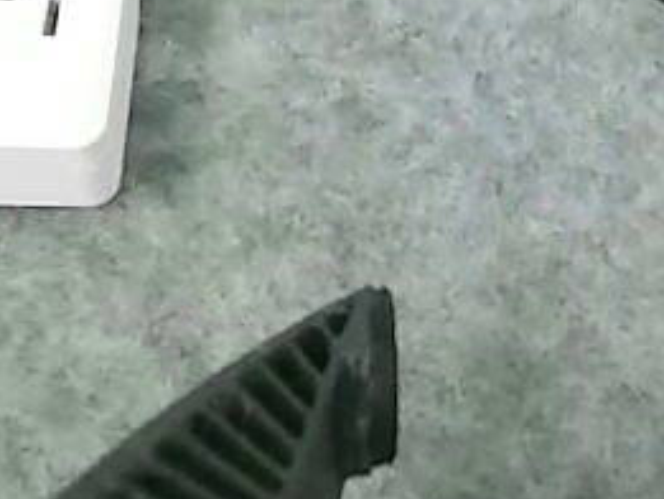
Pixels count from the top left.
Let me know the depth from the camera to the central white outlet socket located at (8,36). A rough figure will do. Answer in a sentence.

The range from the camera to the central white outlet socket located at (8,36) is 159 millimetres.

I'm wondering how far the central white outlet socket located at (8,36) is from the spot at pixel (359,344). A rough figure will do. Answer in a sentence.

The central white outlet socket located at (8,36) lies at a distance from the spot at pixel (359,344) of about 72 millimetres.

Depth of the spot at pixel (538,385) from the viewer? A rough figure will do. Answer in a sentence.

Relative to the camera, the spot at pixel (538,385) sits at a depth of 170 millimetres.

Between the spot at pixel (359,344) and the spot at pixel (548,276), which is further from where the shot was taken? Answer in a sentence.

Of the two, the spot at pixel (548,276) and the spot at pixel (359,344), the farther is the spot at pixel (548,276).

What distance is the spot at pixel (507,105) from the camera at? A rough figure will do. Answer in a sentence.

The depth of the spot at pixel (507,105) is 183 millimetres.

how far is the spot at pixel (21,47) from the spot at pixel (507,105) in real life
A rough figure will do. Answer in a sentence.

The segment joining the spot at pixel (507,105) and the spot at pixel (21,47) has a length of 73 millimetres.

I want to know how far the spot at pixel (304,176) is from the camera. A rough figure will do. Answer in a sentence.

From the lens, the spot at pixel (304,176) is about 178 millimetres away.

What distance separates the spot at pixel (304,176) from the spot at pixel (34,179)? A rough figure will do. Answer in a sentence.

The spot at pixel (304,176) and the spot at pixel (34,179) sit about 39 millimetres from each other.

